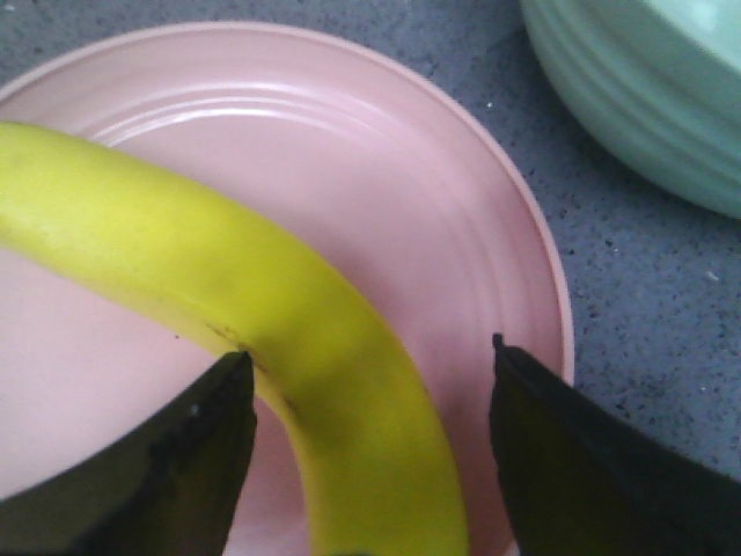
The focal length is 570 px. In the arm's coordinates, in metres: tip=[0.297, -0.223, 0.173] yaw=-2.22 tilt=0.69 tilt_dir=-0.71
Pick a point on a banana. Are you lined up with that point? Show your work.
Banana: pixel (268, 336)
Where the gripper would land if it went straight down: (363, 421)
Gap right in the image: about -0.023 m
Gap up in the image: about 0.018 m
Image right, in the arm's axes = (cos(yaw), sin(yaw)) = (cos(-2.22), sin(-2.22)) = (-0.605, -0.797)
Image up, in the arm's axes = (-sin(yaw), cos(yaw)) = (0.797, -0.605)
Move = gap right * image right + gap up * image up = -0.023 * (-0.605, -0.797) + 0.018 * (0.797, -0.605) = (0.028, 0.007) m
Goal = tip + move = (0.297, -0.223) + (0.028, 0.007) = (0.325, -0.216) m
Length of the move = sqrt(0.028^2 + 0.007^2) = 0.029 m
Lined up (within 0.02 m)? 0.029 >= 0.02, so no
